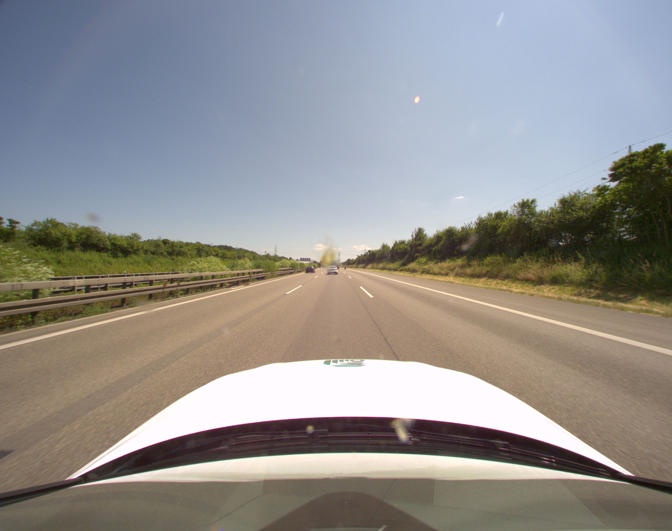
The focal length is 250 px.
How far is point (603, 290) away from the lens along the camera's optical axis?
460 inches

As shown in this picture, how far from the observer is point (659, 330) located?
5.62 m

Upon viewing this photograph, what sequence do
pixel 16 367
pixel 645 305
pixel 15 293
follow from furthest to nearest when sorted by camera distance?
pixel 645 305, pixel 15 293, pixel 16 367

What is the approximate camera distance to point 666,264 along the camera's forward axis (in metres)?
10.6

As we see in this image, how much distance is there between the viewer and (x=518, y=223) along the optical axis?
888 inches

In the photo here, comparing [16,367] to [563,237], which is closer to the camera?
[16,367]

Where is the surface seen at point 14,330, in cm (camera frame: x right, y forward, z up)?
(-749, 577, -151)

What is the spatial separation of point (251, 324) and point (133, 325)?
3200 mm

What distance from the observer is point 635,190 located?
45.1 ft

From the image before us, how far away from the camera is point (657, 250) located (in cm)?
1152

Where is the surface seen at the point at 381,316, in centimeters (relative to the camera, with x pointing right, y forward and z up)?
(119, 734, -153)

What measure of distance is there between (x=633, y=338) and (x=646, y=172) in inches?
487

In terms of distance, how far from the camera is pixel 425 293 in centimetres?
1289

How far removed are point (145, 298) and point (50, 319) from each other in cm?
389

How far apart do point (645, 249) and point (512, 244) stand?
44.0 ft

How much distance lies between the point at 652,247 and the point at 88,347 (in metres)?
20.9

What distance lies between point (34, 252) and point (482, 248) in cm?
4903

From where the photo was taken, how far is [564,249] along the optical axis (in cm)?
1879

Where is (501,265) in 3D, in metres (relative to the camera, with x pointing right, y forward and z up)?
(13.09, 20.49, -0.12)

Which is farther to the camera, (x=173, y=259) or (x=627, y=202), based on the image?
(x=173, y=259)

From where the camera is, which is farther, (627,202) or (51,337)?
(627,202)

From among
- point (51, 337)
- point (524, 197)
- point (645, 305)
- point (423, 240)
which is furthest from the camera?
point (423, 240)

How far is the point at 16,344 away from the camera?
5.16 meters
